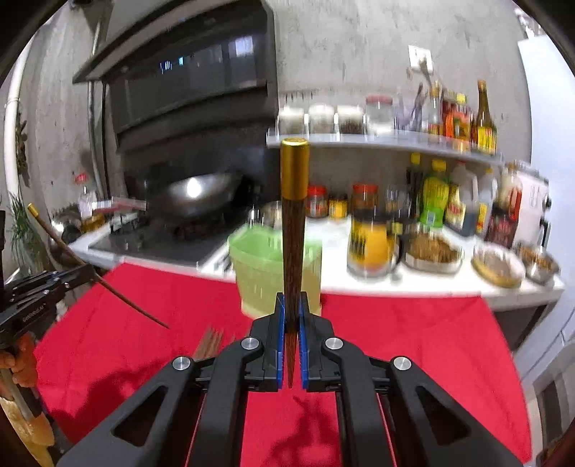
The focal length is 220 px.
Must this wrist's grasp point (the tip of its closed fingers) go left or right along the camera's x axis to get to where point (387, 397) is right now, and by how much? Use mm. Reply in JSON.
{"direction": "right", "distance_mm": 32}

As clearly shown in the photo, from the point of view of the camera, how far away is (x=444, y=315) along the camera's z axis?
32.7 centimetres

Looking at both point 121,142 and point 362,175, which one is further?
point 121,142

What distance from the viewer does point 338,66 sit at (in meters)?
0.550

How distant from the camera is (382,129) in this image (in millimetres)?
538

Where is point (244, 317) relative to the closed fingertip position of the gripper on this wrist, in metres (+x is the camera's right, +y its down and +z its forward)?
(-0.082, 0.093, 0.250)

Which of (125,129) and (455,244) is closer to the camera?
(455,244)

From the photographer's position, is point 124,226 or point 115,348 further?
point 124,226

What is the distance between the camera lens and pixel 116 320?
1.142ft

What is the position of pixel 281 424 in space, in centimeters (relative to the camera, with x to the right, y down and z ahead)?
(-1.0, 22.0, 20.6)

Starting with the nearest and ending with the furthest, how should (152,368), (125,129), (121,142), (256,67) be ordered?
(152,368) < (256,67) < (125,129) < (121,142)

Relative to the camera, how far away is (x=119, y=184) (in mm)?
994

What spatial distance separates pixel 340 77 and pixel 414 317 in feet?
2.403

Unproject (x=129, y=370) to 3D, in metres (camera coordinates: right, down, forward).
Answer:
(-0.270, 0.210, 0.253)

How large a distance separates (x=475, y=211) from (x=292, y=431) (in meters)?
0.792

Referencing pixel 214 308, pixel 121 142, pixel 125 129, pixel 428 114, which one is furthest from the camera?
pixel 121 142

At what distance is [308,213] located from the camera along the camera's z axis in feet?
2.486

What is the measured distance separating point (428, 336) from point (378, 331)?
9.2 cm

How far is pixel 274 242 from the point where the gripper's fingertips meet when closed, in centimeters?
26.8

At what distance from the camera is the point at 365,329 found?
0.336 metres

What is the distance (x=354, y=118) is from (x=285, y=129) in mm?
212

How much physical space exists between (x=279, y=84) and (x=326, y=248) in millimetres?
588

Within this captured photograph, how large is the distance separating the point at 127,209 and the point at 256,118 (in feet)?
1.721

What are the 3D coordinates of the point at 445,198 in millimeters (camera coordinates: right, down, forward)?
(526, -158, 603)

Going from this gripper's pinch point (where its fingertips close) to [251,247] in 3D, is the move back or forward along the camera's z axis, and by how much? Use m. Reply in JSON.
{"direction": "forward", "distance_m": 0.260}

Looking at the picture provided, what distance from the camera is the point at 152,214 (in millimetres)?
578

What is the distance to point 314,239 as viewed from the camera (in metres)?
0.645
